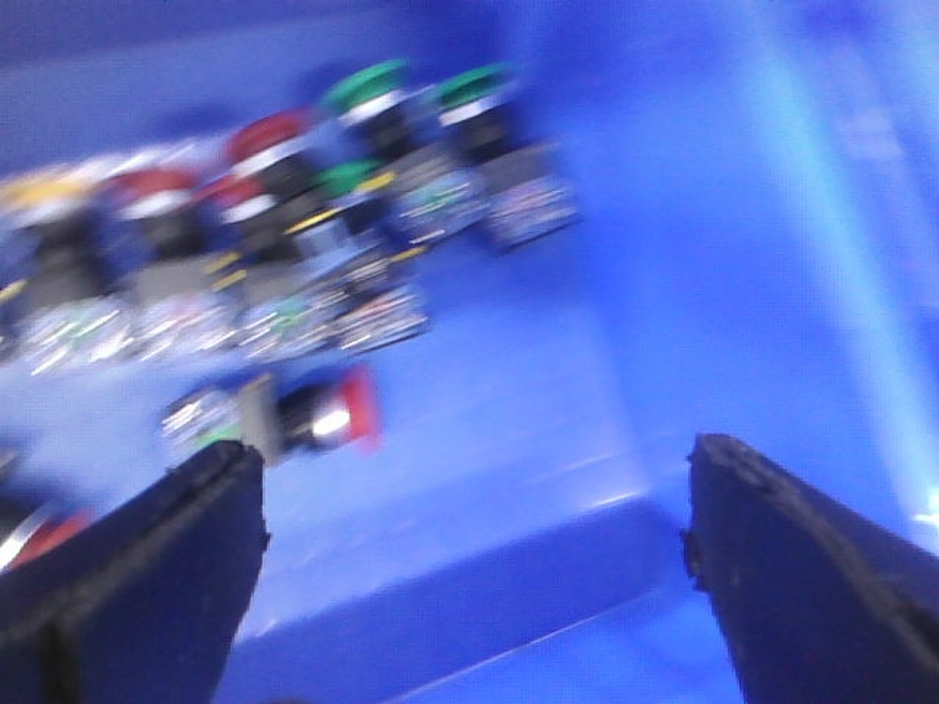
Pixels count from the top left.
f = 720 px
(1) Could you tell me how far to the left or right the red button at (316, 415) is from the fingers?
Solution: 59 millimetres to the left
(2) In this picture, how far from the camera is the red button at (316, 415)?
Solution: 289 millimetres
